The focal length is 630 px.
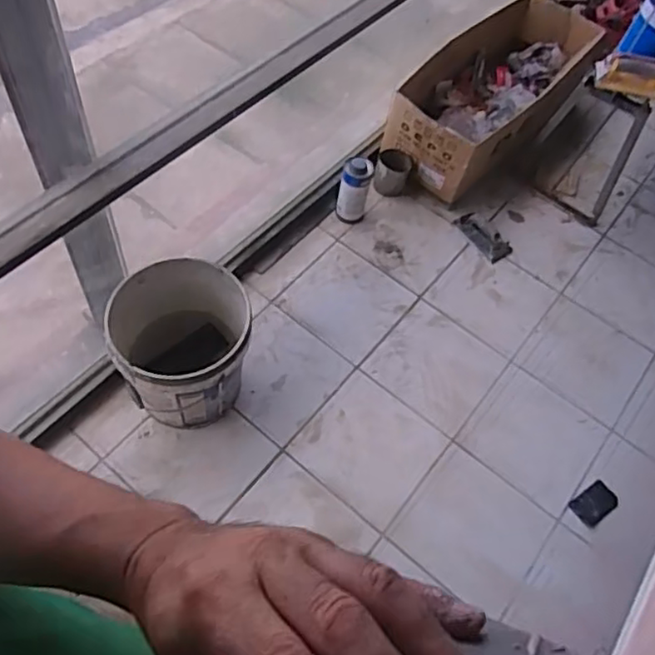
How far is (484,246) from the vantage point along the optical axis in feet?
6.58

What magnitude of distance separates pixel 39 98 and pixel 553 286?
4.987 feet

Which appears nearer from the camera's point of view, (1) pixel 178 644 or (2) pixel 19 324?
(1) pixel 178 644

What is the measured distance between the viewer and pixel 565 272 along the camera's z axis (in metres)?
1.99

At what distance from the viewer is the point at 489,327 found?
1.84 m

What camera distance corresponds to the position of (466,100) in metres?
2.22

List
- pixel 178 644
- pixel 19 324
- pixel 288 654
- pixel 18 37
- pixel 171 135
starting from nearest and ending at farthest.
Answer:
pixel 288 654
pixel 178 644
pixel 18 37
pixel 171 135
pixel 19 324

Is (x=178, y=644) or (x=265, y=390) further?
(x=265, y=390)

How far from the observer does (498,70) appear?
2.30 m

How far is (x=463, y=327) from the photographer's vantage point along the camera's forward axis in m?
1.83

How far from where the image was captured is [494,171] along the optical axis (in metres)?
2.22

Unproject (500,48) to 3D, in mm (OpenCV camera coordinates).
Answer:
(629, -1014, 2284)

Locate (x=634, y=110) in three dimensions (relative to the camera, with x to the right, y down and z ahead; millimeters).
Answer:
(858, -608, 1777)

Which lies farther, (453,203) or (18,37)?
(453,203)

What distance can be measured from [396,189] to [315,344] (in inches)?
25.36

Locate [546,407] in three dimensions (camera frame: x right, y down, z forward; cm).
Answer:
(58.6, 21.3, 172.2)

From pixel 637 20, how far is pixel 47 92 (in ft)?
5.08

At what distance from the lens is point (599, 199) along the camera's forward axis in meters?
2.13

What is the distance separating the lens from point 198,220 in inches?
93.66

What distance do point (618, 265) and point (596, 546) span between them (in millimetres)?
906

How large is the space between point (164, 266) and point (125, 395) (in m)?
0.35

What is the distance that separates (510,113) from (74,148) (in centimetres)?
154.0

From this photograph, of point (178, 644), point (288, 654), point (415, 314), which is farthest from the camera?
point (415, 314)
